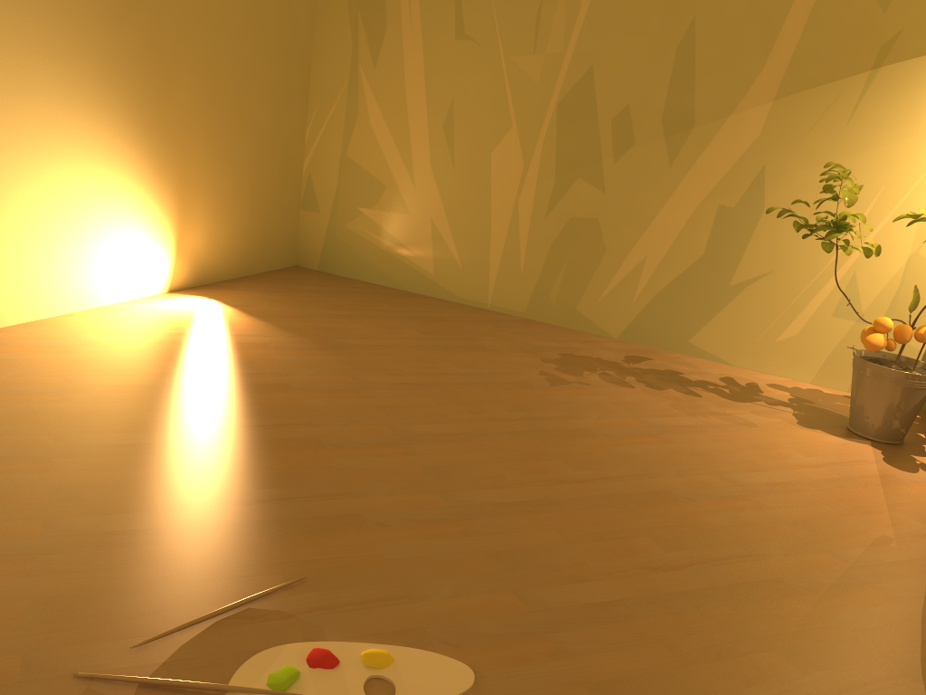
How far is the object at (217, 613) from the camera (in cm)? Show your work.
Opposite edges: (134, 647), (302, 576)
True size ≈ 29.9 cm
Size in pixels = √((302 - 134)² + (647 - 576)²) = 182 px
Focal length ≈ 800 px
Distance = focal length × true size / size in pixels = 800 × 29.9 / 182 = 131.4 cm
